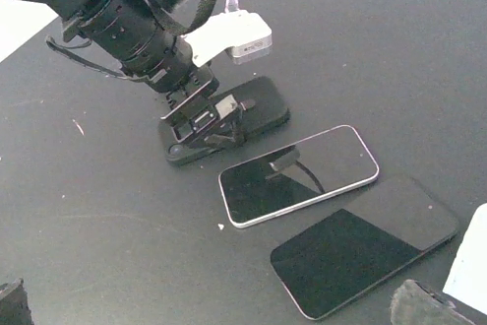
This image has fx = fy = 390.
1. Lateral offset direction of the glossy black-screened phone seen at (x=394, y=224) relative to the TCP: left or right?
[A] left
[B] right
B
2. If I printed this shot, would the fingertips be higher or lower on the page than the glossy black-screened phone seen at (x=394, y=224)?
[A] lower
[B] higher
A
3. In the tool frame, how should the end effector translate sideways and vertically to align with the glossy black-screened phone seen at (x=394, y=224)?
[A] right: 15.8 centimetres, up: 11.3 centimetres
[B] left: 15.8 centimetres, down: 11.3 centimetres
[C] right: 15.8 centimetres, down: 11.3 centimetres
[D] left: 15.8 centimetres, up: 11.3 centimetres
C
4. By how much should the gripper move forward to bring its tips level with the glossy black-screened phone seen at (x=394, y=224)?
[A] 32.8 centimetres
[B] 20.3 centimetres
B
